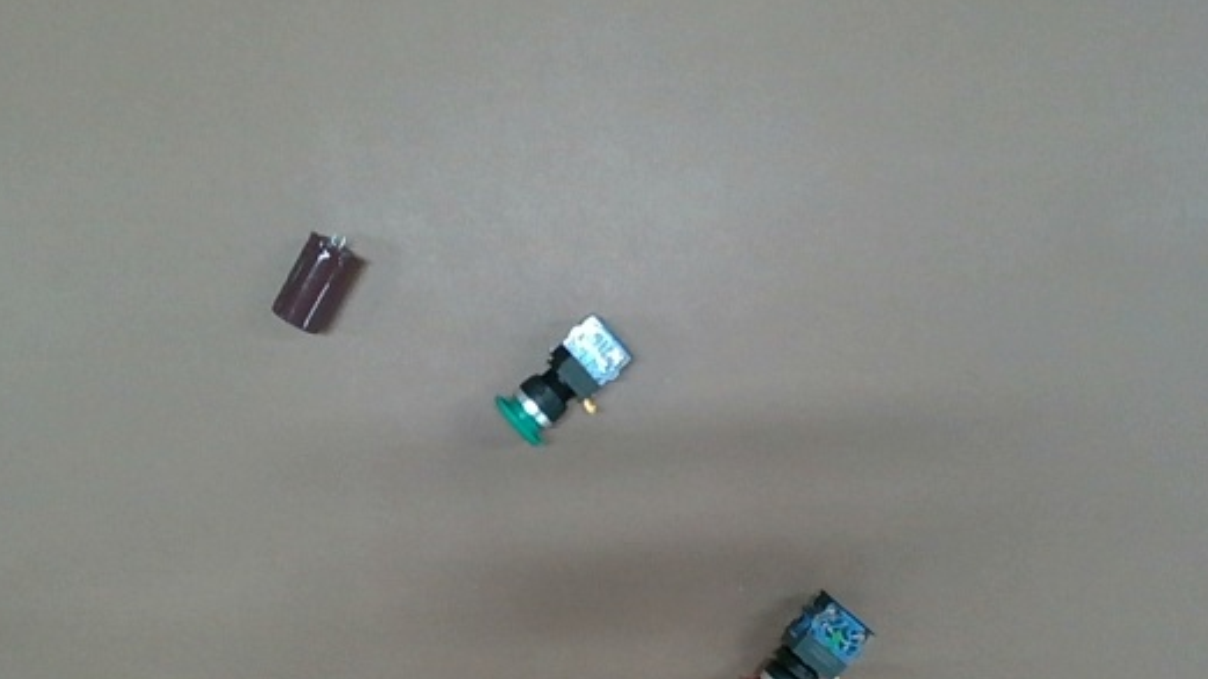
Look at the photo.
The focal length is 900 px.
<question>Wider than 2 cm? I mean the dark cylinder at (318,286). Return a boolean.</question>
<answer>True</answer>
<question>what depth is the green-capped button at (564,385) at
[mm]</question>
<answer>512 mm</answer>
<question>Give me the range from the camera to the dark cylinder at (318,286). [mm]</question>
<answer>504 mm</answer>
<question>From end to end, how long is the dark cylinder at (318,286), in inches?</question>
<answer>2.2 in</answer>
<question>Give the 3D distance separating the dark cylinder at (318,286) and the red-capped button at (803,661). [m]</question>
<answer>0.357 m</answer>
